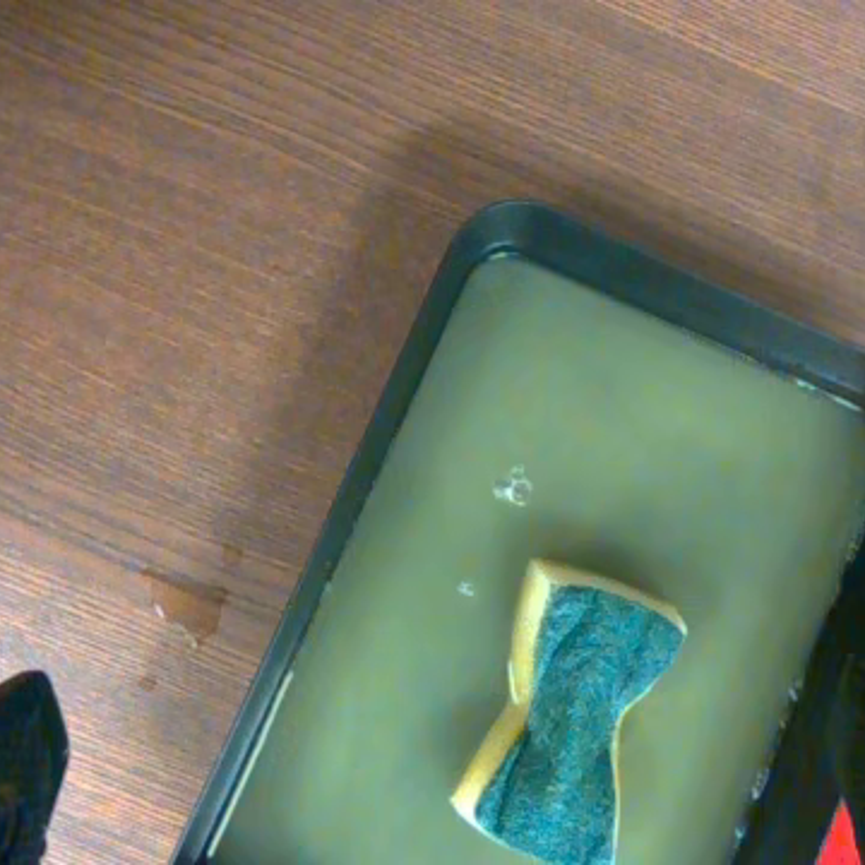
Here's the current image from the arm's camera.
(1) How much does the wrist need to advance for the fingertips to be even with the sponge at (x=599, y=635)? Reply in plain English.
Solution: The gripper's remaining advance to be level with the sponge at (x=599, y=635) is 13.2 centimetres.
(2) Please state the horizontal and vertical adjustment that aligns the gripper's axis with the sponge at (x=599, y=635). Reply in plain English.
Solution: In gripper coordinates, pointing the fingers straight at the sponge at (x=599, y=635) calls for a shift of 4.8 centimetres right and 10.1 centimetres down.
